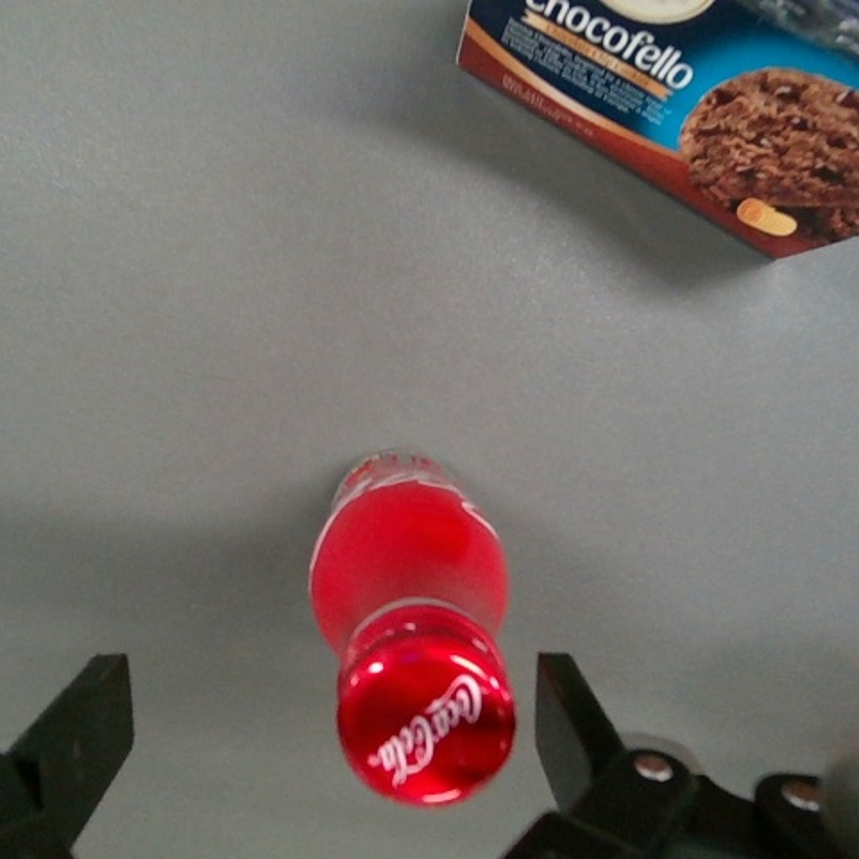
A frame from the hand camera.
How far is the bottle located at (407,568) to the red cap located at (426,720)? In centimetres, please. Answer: 4.6 centimetres
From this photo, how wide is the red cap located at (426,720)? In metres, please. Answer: 0.027 metres
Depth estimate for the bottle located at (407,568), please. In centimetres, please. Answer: 14.8 centimetres
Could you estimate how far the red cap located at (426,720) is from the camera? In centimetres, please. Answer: 10.4 centimetres
